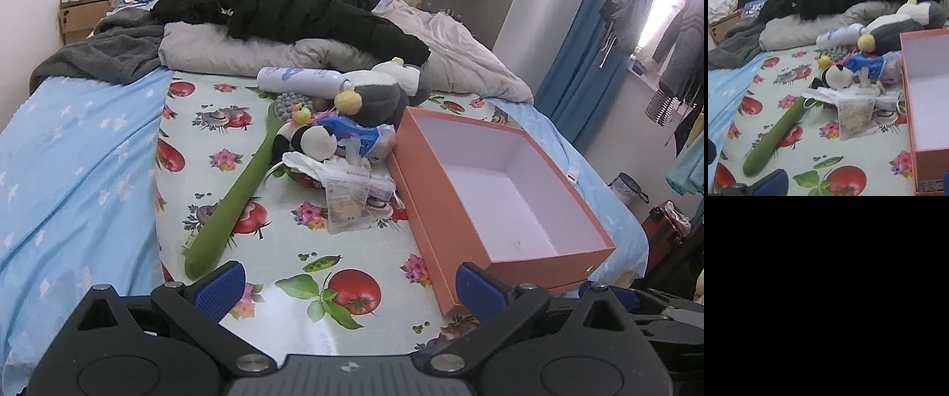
> How much distance separates the camera from the long brush at (777, 137)? Answer in a sentence.
From where the picture was taken, the long brush at (777, 137) is about 0.511 meters away.
> How much distance separates the camera from the bottle at (839, 36)? Answer in a sentence.
From where the picture was taken, the bottle at (839, 36) is about 0.684 meters away.
> How much distance separates the camera from the spot at (792, 79)? Answer in a sentence.
From where the picture was taken, the spot at (792, 79) is about 0.727 meters away.
> How much distance separates the camera from the spot at (905, 23)? Answer in a sentence.
From where the picture was taken, the spot at (905, 23) is about 0.621 meters away.
> How much distance separates the camera from the spot at (721, 105)? Answer in a sentence.
From where the picture was taken, the spot at (721, 105) is about 0.717 meters away.
> How much distance separates the camera from the spot at (771, 154)? Answer in a sentence.
From where the picture was taken, the spot at (771, 154) is about 0.499 meters away.
> Between the spot at (790, 140) and the spot at (718, 30), which is at greater depth? Answer in a sentence.
Of the spot at (790, 140) and the spot at (718, 30), the more remote from the camera is the spot at (718, 30).
